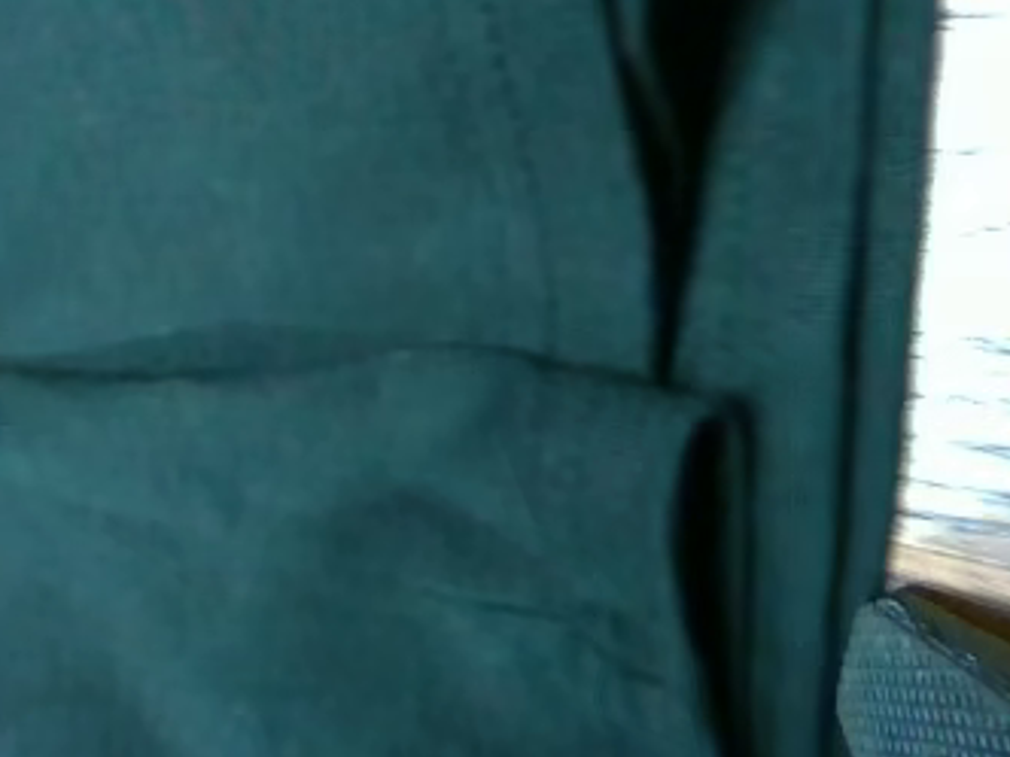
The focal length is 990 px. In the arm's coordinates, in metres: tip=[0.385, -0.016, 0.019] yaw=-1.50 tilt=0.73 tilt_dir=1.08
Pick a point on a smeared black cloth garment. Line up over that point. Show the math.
Smeared black cloth garment: pixel (177, 232)
Going straight down, the gripper lands at: (525, 570)
Error right in the picture: about -0.059 m
Error up in the picture: about 0.039 m
Picture right, in the arm's axes = (cos(yaw), sin(yaw)) = (cos(-1.50), sin(-1.50)) = (0.071, -0.997)
Picture up, in the arm's axes = (-sin(yaw), cos(yaw)) = (0.997, 0.071)
Move = error right * picture right + error up * picture up = -0.059 * (0.071, -0.997) + 0.039 * (0.997, 0.071) = (0.035, 0.062) m
New position = tip + move = (0.385, -0.016) + (0.035, 0.062) = (0.420, 0.046) m
Distance to move = sqrt(0.035^2 + 0.062^2) = 0.071 m
Lined up before moving (within 0.02 m)? 0.071 >= 0.02, so no
